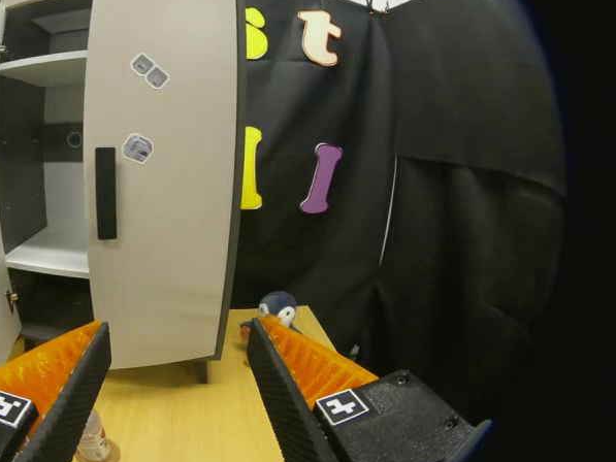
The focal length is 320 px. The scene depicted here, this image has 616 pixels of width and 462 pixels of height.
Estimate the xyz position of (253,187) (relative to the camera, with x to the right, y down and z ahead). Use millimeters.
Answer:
(-181, -165, 1027)

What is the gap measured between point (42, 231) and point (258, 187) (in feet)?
2.27

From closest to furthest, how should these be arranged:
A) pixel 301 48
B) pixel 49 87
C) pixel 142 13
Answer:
pixel 142 13, pixel 49 87, pixel 301 48

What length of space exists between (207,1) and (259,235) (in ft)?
2.85

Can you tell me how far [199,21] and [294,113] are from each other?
2.038ft

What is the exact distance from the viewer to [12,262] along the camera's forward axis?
422mm

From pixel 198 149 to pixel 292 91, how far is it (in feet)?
2.14

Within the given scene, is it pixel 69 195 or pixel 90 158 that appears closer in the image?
pixel 90 158

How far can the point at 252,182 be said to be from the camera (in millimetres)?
1018

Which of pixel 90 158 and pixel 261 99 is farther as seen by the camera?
pixel 261 99

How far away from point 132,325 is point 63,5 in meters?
0.78

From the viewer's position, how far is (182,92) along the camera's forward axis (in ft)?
1.34

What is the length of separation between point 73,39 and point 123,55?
15.68 inches

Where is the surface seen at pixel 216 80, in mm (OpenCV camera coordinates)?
(-123, -268, 425)

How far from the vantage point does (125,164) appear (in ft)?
1.32

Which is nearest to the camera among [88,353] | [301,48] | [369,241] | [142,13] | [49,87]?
[88,353]

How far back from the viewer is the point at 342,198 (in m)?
1.18

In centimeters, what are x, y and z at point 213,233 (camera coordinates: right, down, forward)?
(-16.0, 0.5, 50.9)

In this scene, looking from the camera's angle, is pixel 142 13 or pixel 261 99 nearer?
pixel 142 13

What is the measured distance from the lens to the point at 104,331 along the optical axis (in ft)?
0.39

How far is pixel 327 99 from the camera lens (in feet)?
3.34

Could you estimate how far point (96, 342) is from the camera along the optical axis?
0.11m

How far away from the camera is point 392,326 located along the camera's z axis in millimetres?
1289
